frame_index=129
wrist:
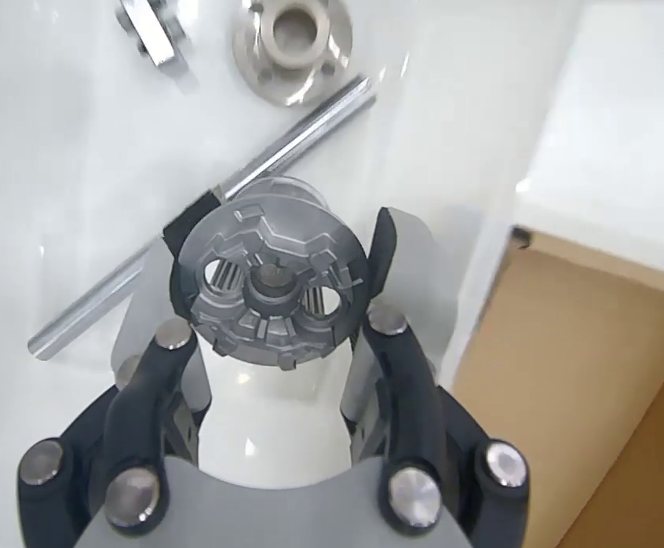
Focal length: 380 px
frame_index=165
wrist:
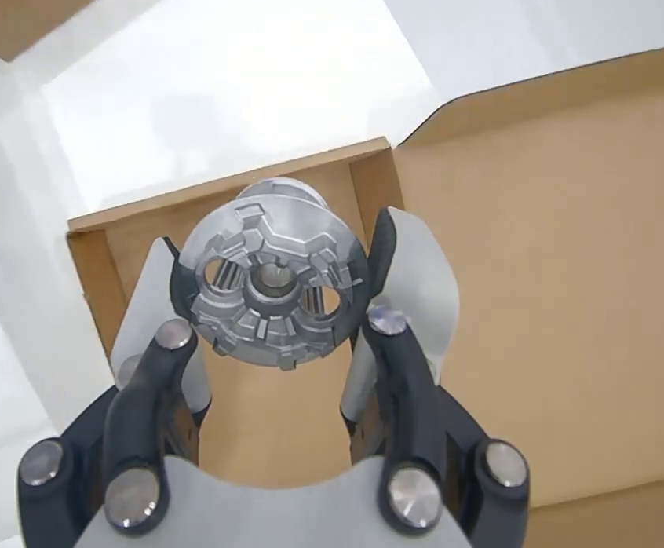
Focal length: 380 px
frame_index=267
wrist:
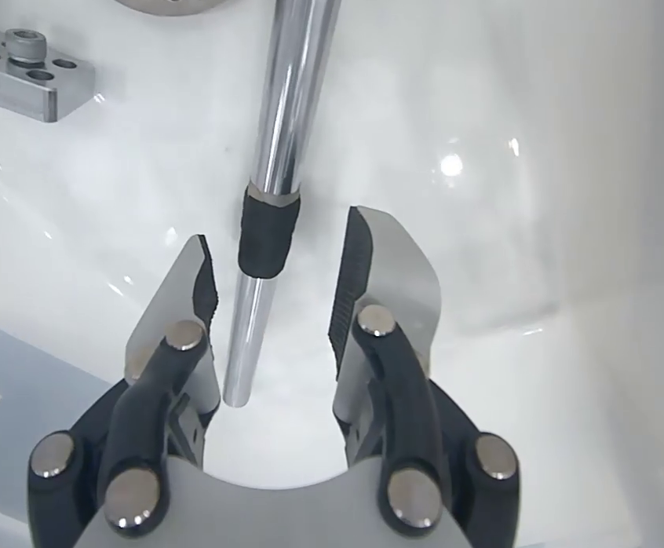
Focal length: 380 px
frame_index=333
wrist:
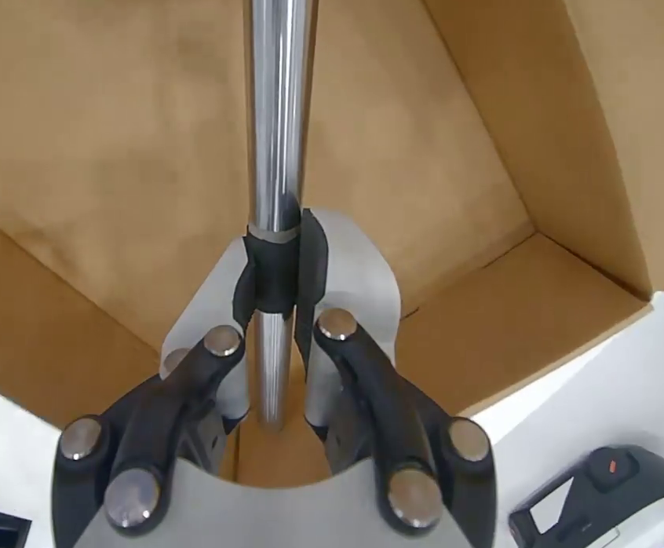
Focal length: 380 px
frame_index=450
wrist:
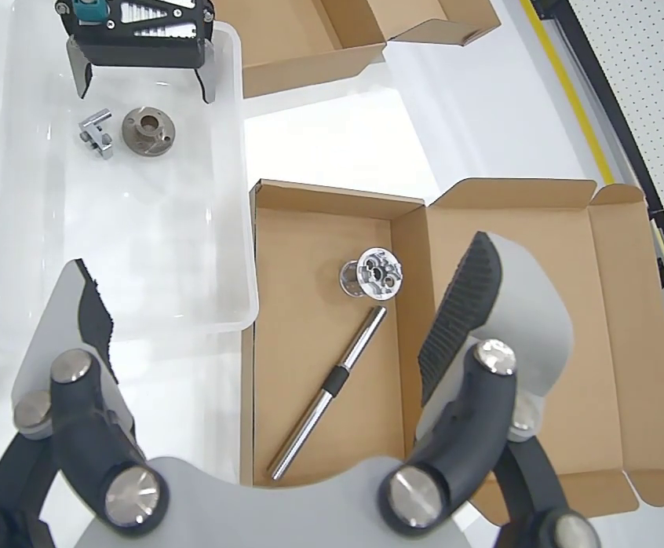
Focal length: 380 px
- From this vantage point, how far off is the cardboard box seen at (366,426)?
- About 46.3 cm.
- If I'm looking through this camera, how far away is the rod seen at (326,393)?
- 43.7 cm from the camera.
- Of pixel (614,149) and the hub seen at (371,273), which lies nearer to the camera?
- The hub seen at (371,273) is nearer.
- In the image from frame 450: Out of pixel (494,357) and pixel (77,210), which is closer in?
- It's pixel (494,357).
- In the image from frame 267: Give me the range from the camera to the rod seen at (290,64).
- Close to 10.1 cm.
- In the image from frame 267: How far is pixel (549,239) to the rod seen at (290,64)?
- It's about 12.4 cm.
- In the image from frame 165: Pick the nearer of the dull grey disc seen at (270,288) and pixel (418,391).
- The closer one is pixel (418,391).
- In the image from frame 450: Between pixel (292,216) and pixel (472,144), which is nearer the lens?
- Pixel (292,216), I think.
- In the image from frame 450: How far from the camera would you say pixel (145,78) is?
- About 37.7 cm.
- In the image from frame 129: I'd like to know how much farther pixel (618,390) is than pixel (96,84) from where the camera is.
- I'd say 12.1 cm.
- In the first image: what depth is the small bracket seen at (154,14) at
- The depth is 14.6 cm.
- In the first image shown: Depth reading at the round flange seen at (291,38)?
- Somewhere near 16.4 cm.
